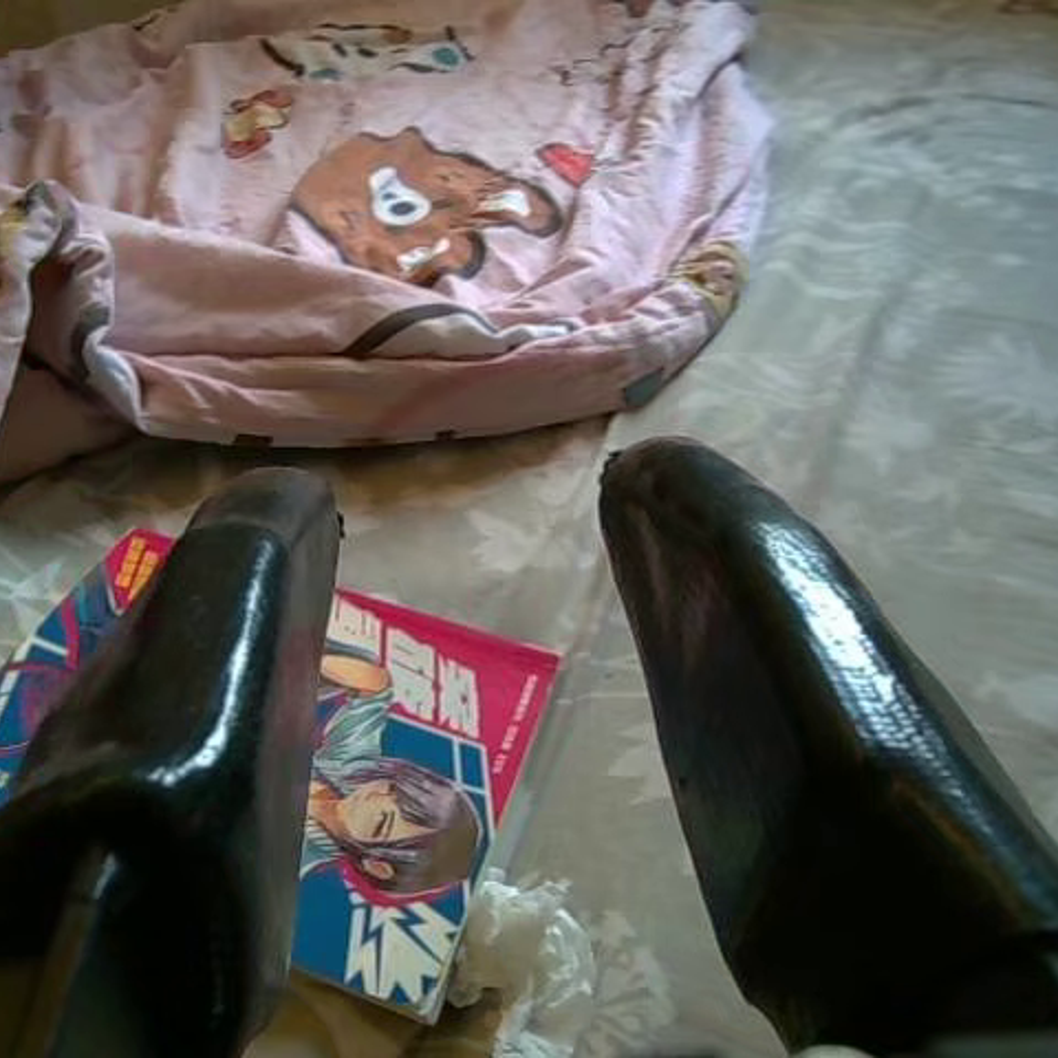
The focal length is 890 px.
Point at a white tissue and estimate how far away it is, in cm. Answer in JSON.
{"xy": [523, 948], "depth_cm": 28.2}
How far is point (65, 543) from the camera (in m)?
0.419
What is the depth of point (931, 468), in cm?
47.4
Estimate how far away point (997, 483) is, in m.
0.466
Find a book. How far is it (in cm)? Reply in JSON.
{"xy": [430, 704], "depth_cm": 34.9}
